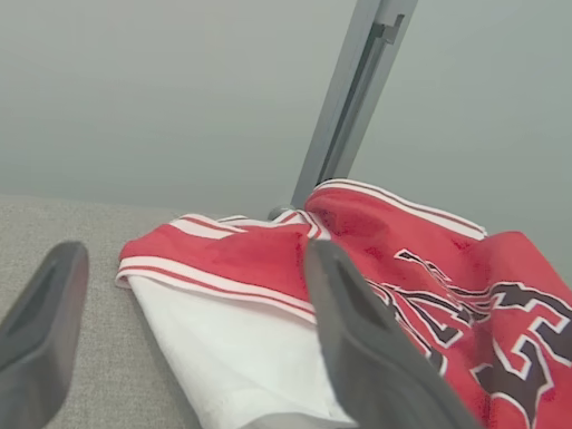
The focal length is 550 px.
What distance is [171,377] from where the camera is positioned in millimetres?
238

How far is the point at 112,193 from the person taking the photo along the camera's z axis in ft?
2.132

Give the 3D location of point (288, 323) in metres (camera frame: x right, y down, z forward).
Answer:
(0.001, 0.052, 0.262)

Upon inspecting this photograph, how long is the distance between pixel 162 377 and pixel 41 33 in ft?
1.450

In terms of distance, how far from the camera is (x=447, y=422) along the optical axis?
69 millimetres

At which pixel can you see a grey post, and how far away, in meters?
(384, 17), 0.660 meters

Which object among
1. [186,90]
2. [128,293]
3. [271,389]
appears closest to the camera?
[271,389]

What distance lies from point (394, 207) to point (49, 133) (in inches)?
15.26

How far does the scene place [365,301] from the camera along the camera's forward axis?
0.089m

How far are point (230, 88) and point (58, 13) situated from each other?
0.666 feet

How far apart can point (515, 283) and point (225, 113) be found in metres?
0.420

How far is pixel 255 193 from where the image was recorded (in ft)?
2.349

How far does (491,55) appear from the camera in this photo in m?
0.718

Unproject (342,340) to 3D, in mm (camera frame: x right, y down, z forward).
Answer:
(8, 19, 84)

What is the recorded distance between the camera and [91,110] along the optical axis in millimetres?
593

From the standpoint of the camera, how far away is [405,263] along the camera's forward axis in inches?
13.66

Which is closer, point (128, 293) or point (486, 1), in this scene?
point (128, 293)

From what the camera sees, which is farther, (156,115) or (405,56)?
(405,56)
